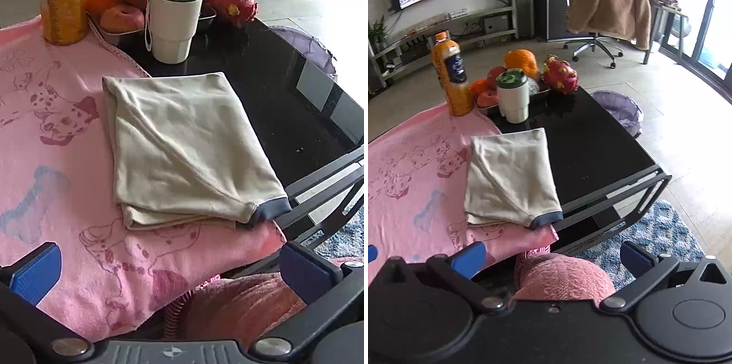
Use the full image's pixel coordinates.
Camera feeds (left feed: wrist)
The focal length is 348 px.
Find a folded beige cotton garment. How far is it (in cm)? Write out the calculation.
Location: (185, 147)
Endpoints: (112, 153), (262, 147)
Size in pixels = √((262 − 112)² + (153 − 147)²) = 150 px
Physical size ≈ 17.9 cm
Distance from the camera = focal length × physical size ÷ size in pixels = 348 × 17.9 ÷ 150 = 41.5 cm
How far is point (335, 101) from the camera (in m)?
0.549
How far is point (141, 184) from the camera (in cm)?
37.7
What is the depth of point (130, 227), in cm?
35.3
